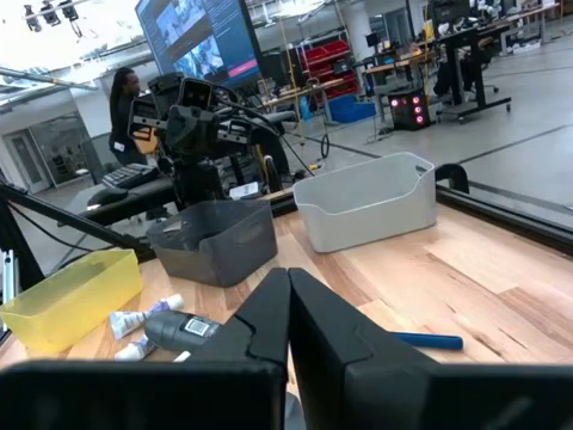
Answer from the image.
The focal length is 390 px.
(1) Please tell me the depth of the spot at pixel <470, 222> as seen from the camera. Measure in cm. Just the number.
Solution: 55
(2) Please tell me the depth of the spot at pixel <412, 374> as seen from the camera. Measure in cm. Just the number.
Solution: 4
(3) Please tell me the depth of the spot at pixel <363, 244> as seen from the camera. Measure in cm. Just the number.
Solution: 57
